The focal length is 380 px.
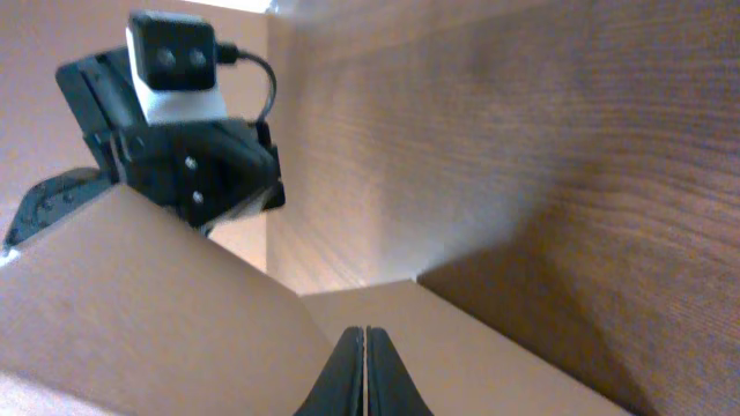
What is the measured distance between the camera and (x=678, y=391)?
14.7cm

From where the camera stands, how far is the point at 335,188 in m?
0.479

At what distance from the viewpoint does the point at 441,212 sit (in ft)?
0.926

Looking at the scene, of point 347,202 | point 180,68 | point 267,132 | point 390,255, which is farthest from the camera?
point 347,202

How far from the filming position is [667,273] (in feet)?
0.488

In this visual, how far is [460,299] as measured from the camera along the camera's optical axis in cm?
26.5

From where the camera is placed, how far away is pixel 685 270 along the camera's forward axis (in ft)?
0.470

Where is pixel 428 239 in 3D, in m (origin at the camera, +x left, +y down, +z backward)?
(-0.049, 0.026, -0.299)

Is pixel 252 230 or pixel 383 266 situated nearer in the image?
pixel 383 266

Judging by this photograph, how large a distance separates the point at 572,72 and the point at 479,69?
0.224 feet

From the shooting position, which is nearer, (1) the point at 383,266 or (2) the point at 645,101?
(2) the point at 645,101

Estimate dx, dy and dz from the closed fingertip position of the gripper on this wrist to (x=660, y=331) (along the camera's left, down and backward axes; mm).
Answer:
(-120, 16, -57)

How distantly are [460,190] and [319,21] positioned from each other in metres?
0.380

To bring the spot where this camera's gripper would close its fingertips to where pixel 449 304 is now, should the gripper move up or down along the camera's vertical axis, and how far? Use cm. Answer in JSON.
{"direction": "down", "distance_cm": 3.7}

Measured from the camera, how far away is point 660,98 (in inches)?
5.85

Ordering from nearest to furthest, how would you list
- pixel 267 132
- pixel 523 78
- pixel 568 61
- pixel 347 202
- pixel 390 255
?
pixel 568 61
pixel 523 78
pixel 267 132
pixel 390 255
pixel 347 202

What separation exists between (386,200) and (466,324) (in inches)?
6.01

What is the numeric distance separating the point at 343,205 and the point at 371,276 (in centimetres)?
10.3

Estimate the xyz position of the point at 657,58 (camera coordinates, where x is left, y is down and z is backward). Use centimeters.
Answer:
(-11.7, -6.0, -14.9)

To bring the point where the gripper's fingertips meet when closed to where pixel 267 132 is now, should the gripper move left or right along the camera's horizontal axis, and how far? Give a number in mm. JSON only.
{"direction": "left", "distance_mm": 75}

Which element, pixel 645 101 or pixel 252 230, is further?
pixel 252 230

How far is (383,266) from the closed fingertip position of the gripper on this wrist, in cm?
27.6

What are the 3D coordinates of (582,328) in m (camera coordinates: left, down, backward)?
(-0.106, 0.060, -0.183)

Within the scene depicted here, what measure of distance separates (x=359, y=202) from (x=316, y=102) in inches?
8.00

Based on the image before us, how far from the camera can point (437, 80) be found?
11.08 inches

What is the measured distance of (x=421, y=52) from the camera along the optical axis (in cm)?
29.9

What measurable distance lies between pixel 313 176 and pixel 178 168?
1.116ft
